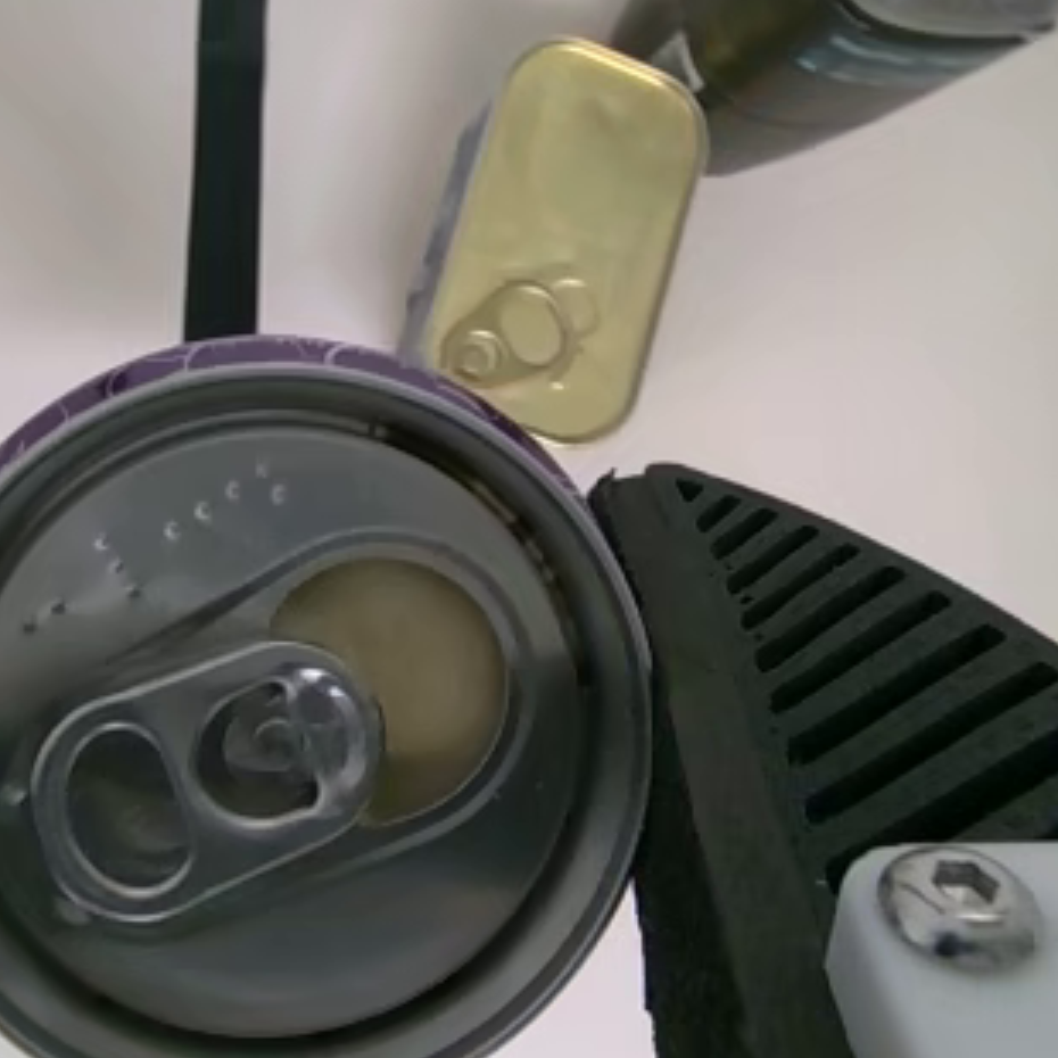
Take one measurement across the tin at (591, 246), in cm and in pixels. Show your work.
Physical size ≈ 5.9 cm
Edges: (445, 202), (670, 271)
Size in pixels = √((670 - 445)² + (271 - 202)²) = 235 px
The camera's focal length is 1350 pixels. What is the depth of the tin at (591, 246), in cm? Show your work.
Depth = focal length × physical size / size in pixels = 1350 × 5.9 / 235 = 33.9 cm
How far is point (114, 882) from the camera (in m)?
0.093
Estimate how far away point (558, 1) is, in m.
0.390
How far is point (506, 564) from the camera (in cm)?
9.8
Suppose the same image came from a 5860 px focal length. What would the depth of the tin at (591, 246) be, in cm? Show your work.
Depth = focal length × physical size / size in pixels = 5860 × 5.9 / 235 = 147.1 cm
